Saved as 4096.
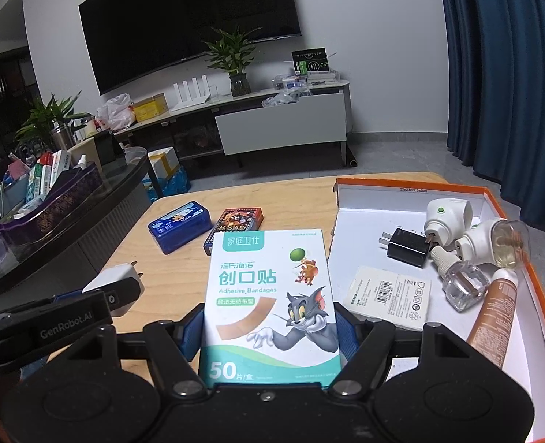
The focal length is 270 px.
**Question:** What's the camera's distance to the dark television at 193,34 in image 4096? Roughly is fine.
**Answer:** 131 centimeters

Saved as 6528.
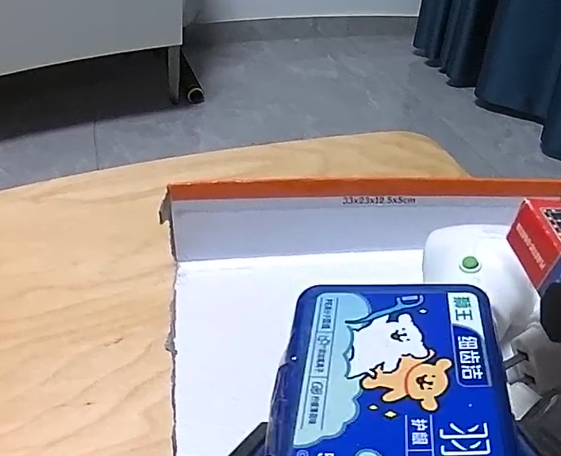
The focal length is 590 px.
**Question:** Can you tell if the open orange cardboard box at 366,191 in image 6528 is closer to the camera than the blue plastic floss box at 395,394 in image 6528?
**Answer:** no

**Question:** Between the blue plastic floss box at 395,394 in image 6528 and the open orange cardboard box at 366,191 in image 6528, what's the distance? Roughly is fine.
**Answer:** 17 centimeters

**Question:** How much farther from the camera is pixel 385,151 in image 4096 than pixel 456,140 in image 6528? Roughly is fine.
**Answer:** 25 centimeters

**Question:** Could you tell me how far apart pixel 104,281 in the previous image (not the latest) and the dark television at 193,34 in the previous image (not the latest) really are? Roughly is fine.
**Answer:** 168 centimeters

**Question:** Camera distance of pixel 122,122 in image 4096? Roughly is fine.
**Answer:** 141 centimeters

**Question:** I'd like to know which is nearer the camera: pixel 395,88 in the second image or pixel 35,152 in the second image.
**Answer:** pixel 35,152 in the second image

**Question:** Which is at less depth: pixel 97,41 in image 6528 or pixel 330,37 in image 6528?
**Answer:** pixel 97,41 in image 6528

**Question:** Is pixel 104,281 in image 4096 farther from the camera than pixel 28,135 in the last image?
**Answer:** no

